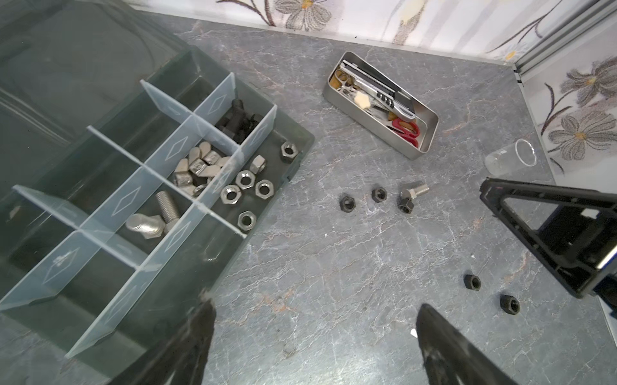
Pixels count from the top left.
Ignoring left-right and up-down, how far ahead of the fingers along the tool axis is the bolt?
approximately 246 mm

What's the sideways correction so the jaws line up with the tin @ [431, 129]?
211 mm to the right

How far away from the viewer does the tin sit?
approximately 383 mm

What's the distance from the claw tips to the box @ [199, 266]?
approximately 217 mm

What's the lateral misalignment of the bolt relative to the jaws?
166 mm to the right

